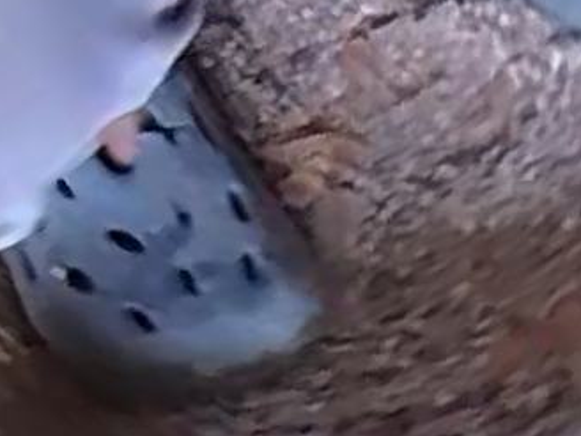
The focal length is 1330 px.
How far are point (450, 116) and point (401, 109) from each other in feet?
0.082

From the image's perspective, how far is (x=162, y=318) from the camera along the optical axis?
0.567 metres

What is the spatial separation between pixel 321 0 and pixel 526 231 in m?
0.164

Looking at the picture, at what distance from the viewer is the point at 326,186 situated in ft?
2.109

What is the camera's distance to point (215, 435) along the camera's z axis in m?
0.593

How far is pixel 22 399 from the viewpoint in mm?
600

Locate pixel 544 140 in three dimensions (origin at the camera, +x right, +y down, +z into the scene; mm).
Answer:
(124, -37, 646)

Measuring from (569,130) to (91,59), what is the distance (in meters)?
0.416

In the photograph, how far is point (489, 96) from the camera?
2.151ft

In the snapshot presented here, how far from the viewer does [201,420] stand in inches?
23.43

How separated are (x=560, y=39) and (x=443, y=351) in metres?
0.173

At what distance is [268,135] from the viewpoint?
65.3 cm

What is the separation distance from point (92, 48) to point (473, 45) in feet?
1.378

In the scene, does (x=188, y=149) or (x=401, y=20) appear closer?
(x=188, y=149)

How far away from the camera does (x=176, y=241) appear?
1.916ft

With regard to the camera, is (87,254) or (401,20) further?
(401,20)

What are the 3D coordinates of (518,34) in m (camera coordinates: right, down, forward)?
(0.113, -0.091, 0.664)

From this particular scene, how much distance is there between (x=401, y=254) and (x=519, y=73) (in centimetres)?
11.2

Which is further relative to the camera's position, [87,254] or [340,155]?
[340,155]

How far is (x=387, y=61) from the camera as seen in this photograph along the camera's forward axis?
26.51 inches

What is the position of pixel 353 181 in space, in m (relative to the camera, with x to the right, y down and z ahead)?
(0.031, -0.017, 0.647)
